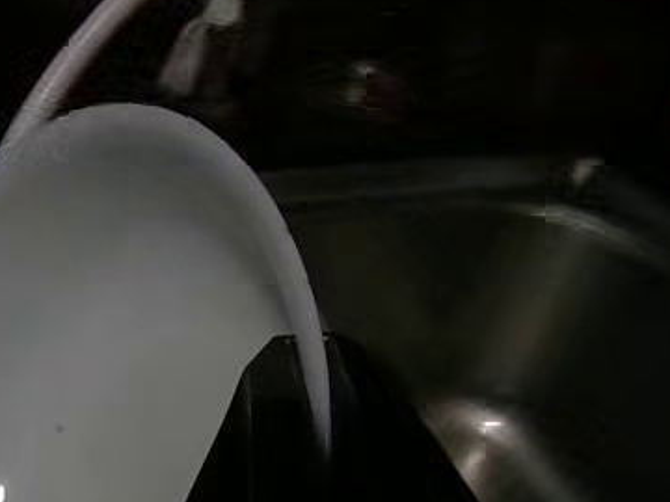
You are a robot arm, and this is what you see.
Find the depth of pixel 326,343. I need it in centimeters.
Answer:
9.1 cm.
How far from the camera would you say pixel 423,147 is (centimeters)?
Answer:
47.4 cm.
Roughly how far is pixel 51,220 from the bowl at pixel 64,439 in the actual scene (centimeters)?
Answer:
4.9 cm.
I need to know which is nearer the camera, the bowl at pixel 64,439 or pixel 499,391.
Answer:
The bowl at pixel 64,439.
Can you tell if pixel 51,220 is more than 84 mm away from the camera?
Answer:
Yes.
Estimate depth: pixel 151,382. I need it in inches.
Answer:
5.9 in.
